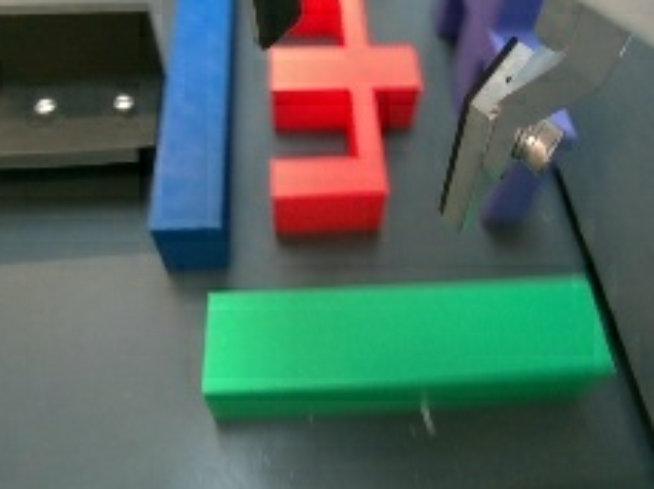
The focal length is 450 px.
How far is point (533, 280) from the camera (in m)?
0.276
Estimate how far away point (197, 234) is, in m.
0.237
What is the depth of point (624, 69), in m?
0.289
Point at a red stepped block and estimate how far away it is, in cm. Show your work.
Location: (356, 86)
Edges: (274, 103), (416, 103)
Apparent size = 416 - 274 = 142 px
True size ≈ 9.8 cm
Depth = focal length × true size / apparent size = 450 × 9.8 / 142 = 31.1 cm
